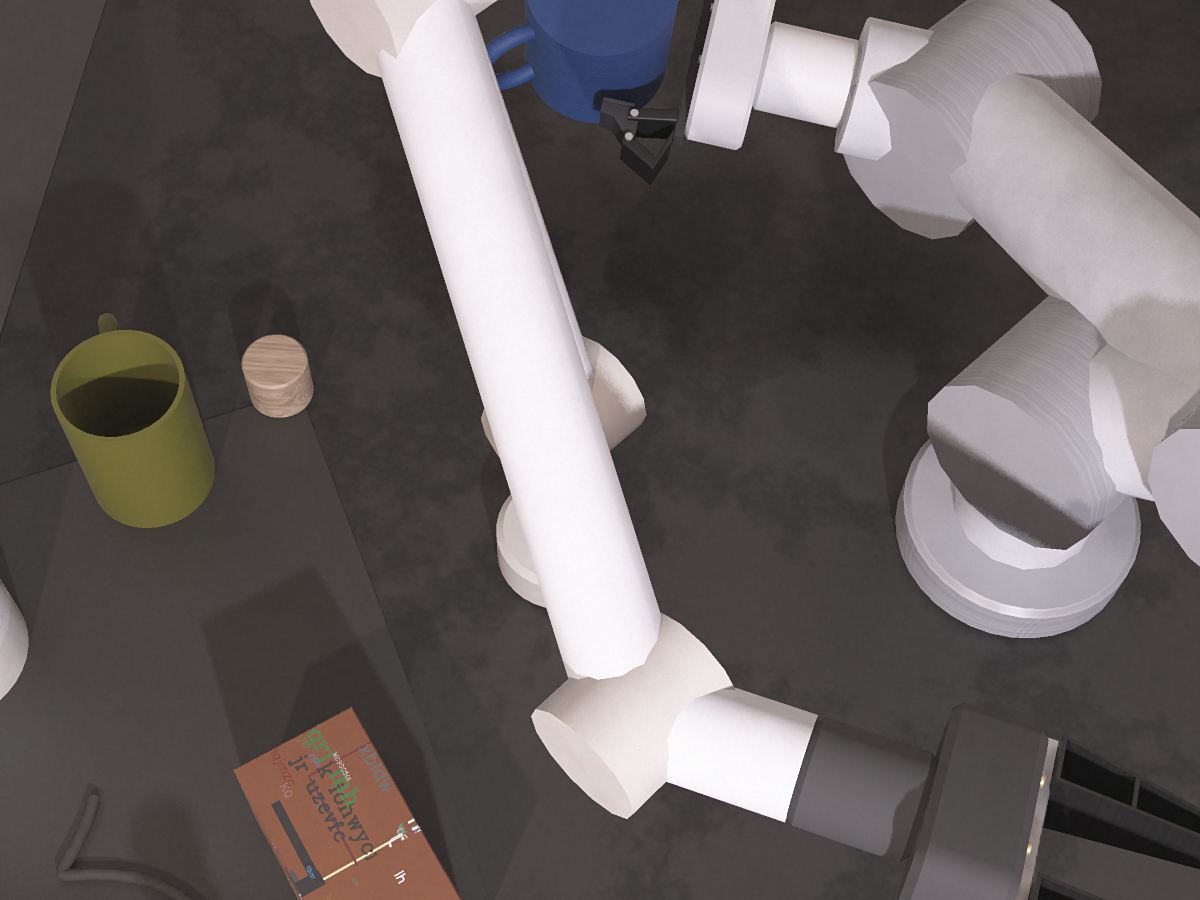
Distance of the surface at <924, 189> from the lens?
[a] 73 inches
[b] 39 inches
[b]
I want to know how far the mug at <127, 402> is from the camera.
[a] 25 inches
[b] 40 inches
[b]
Please report the distance between the lens and the cylinder at <277, 375>.
[a] 40 inches
[b] 66 inches
[a]
Am I right that the surface at <1166, 852> is closer to the camera than the surface at <626, 82>, or not?
[a] No
[b] Yes
[b]
Give the depth of the surface at <1084, 605> relative to the camera.
[a] 38 inches
[b] 11 inches
[c] 17 inches
[d] 25 inches
[a]
Is the surface at <74, 272> more remote from the camera than the surface at <72, 370>?
[a] No
[b] Yes
[b]
Does the surface at <279, 293> fall at a range of less than 29 inches from the camera?
[a] Yes
[b] No
[b]
Distance of the surface at <279, 293> relative to the cylinder at <277, 375>? Roughly is fine.
4 inches
